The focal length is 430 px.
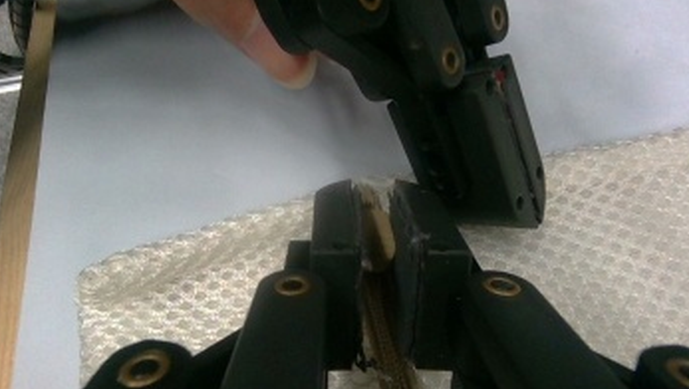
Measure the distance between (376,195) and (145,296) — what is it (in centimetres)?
6.3

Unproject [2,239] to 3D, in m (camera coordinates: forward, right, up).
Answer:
(0.145, -0.120, -0.016)

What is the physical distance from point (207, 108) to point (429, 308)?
10.7cm

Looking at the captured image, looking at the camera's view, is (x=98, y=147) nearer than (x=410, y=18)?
No

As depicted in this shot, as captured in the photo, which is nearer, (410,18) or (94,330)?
(410,18)

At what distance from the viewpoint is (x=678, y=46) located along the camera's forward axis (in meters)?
0.148

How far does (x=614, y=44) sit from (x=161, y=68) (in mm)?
158

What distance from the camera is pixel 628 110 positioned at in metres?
0.136

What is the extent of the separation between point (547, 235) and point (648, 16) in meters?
0.100

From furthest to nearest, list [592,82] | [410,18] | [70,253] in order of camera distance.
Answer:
[592,82] > [70,253] > [410,18]

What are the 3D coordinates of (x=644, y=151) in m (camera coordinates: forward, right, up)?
(0.122, 0.083, 0.012)

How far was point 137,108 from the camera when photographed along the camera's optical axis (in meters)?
0.146

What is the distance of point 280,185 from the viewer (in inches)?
5.06

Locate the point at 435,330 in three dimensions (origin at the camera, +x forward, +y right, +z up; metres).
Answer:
(0.069, 0.015, -0.022)

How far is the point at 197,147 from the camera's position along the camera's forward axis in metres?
0.136

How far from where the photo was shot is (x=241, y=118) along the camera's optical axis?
14.2cm

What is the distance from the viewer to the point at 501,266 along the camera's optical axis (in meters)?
0.106

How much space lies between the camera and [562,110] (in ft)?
0.450

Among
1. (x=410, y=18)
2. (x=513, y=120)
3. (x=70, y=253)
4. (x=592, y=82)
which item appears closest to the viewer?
(x=410, y=18)

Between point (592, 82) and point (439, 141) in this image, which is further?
point (592, 82)

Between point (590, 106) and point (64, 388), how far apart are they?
0.168 m

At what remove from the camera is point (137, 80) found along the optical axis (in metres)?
0.152

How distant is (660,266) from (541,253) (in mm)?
28
